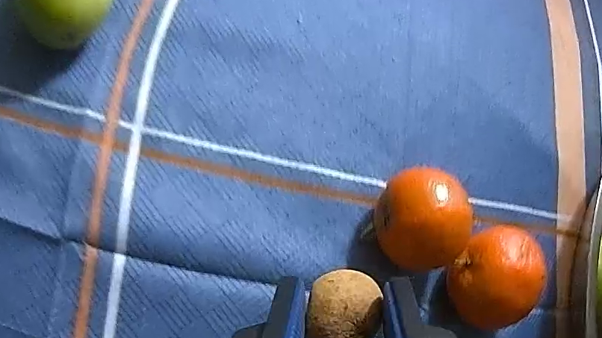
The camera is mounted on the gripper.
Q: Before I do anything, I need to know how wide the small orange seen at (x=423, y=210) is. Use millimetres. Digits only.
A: 34
